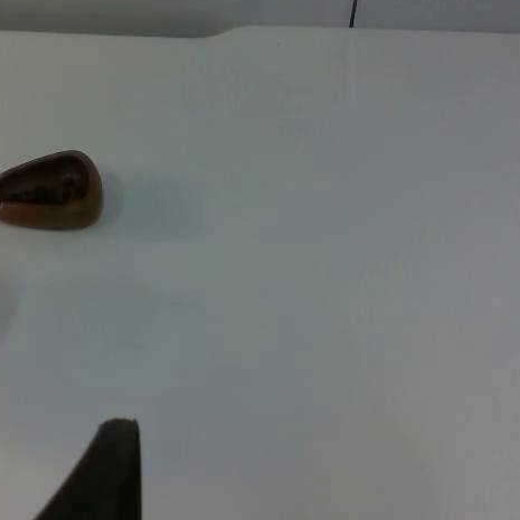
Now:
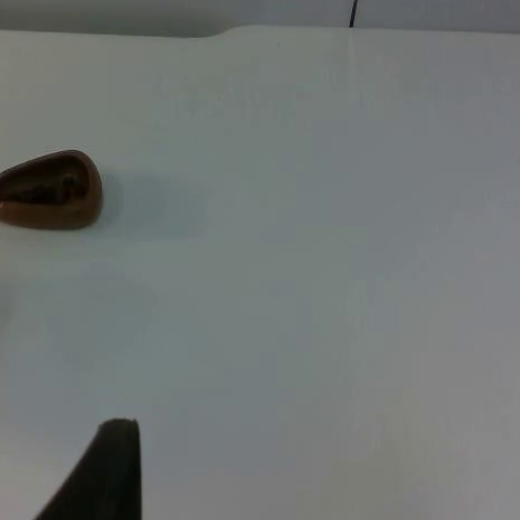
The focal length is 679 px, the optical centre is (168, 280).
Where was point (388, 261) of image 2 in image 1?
[389, 260]
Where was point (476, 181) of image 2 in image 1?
[477, 181]
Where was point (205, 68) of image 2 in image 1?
[205, 69]
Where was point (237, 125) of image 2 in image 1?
[237, 125]
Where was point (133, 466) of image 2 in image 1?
on the gripper
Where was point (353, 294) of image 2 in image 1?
[354, 294]
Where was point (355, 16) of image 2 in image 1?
[354, 16]
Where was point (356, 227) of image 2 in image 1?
[356, 227]
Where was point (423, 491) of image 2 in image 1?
[424, 491]
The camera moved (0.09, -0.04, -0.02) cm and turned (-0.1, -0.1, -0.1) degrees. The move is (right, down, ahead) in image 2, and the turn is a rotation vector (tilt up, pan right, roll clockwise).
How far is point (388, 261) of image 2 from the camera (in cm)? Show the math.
Match in image 1: (389, 260)
Lens distortion: small
Corrected for the turn = (389, 260) rotated by (0.1, 0.1, 0.1) degrees = (390, 259)
Shift in x = 390 - 388 = 2 px, too small to triangulate
Depth by eye ~ 50.5 cm
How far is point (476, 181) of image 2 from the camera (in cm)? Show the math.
Match in image 1: (477, 181)
Lens distortion: small
Corrected for the turn = (477, 181) rotated by (0.1, 0.1, 0.1) degrees = (479, 180)
Shift in x = 479 - 476 = 3 px, too small to triangulate
Depth by eye ~ 55.7 cm
